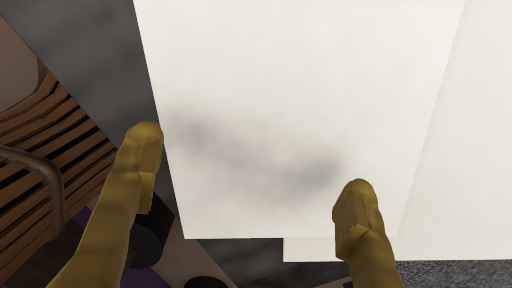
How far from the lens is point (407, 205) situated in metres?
0.188

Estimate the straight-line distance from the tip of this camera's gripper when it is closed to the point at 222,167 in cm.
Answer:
4.6

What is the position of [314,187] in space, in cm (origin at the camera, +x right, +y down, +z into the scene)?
(4.4, 3.3, 18.0)

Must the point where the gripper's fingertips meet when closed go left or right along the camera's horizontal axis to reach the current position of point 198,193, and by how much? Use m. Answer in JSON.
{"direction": "left", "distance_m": 0.043}

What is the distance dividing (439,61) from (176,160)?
0.179 metres

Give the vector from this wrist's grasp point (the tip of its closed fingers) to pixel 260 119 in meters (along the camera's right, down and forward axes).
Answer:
(0.004, -0.032, 0.023)

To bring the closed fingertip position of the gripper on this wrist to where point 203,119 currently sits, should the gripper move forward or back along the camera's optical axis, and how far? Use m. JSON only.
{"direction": "forward", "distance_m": 0.024}

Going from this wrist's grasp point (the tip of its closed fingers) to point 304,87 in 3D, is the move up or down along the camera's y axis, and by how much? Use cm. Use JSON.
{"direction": "up", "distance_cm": 5.1}

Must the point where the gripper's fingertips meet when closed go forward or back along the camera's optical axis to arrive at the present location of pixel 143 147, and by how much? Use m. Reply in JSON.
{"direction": "back", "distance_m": 0.030}

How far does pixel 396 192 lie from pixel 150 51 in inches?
7.72

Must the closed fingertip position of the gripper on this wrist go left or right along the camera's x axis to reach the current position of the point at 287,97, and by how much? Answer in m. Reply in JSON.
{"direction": "right", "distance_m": 0.021}

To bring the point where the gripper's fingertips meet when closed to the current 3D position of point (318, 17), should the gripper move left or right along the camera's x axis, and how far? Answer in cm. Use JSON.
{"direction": "right", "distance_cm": 3.6}

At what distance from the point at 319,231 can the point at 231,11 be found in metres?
0.174

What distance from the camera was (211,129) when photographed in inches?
6.35

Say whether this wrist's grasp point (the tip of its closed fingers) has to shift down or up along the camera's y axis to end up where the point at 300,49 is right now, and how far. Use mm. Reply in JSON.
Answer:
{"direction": "up", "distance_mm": 71}

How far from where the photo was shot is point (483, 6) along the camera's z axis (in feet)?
0.428

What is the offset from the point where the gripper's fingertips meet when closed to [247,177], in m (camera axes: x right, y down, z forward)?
(-0.005, 0.009, 0.042)

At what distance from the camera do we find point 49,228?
504mm

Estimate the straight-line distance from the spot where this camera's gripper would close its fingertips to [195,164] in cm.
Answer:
5.8

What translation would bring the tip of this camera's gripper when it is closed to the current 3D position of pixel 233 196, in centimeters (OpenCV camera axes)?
(-1.7, 2.5, 5.0)
